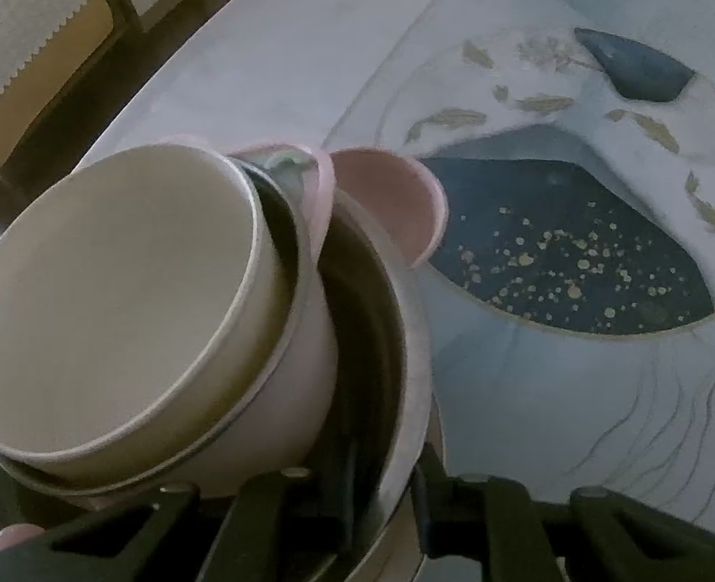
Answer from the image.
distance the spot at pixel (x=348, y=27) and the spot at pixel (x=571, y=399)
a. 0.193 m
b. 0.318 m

b.

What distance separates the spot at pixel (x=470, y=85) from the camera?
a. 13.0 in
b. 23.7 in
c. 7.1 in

a.

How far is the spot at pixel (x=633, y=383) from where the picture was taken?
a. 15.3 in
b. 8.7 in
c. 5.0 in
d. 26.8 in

b.

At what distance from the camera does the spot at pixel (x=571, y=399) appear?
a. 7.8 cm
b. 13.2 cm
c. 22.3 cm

c.

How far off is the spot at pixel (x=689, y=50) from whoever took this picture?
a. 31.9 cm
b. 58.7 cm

a.

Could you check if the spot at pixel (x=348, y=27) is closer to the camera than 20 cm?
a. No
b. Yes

a.

